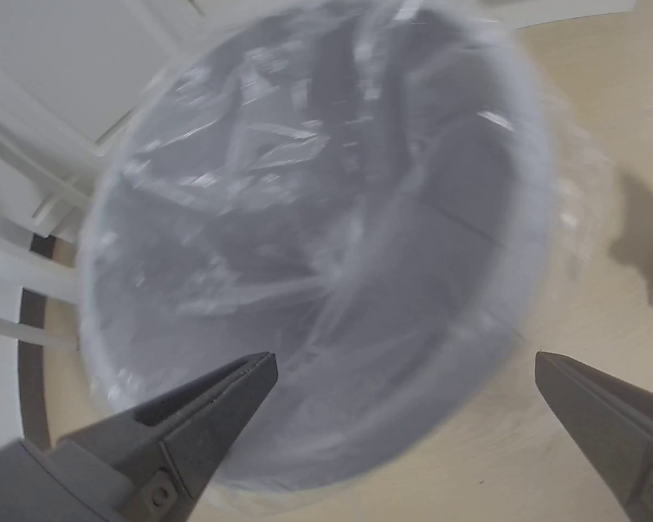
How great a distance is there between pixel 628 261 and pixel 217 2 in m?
0.593

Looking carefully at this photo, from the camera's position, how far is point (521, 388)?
0.220 m

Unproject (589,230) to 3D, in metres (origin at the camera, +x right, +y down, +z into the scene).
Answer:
(0.281, -0.025, 0.218)

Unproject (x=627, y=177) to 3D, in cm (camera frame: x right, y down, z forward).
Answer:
(35.4, -9.0, 20.2)

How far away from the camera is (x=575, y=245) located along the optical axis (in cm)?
22.4

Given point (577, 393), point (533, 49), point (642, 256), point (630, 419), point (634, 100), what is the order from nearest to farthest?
point (630, 419) < point (577, 393) < point (642, 256) < point (634, 100) < point (533, 49)

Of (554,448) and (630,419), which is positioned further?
(554,448)

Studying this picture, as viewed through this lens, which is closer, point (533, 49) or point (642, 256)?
point (642, 256)

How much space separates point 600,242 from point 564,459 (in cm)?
23.2

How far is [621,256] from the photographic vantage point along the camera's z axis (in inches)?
7.65

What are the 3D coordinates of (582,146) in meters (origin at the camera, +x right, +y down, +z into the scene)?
(0.315, -0.138, 0.237)

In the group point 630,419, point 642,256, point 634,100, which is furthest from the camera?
point 634,100

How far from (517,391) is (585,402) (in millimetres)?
221

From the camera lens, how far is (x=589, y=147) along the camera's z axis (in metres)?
0.232

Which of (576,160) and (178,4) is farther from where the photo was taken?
(178,4)

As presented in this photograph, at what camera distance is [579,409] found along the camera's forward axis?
5.5 centimetres

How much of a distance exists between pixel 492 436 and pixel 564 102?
0.434 m

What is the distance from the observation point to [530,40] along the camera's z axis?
301 mm

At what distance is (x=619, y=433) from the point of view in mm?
38

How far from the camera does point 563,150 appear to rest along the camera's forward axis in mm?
247

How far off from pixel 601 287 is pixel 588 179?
0.133m

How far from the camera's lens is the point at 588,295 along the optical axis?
0.207m

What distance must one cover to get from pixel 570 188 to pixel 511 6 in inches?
13.53
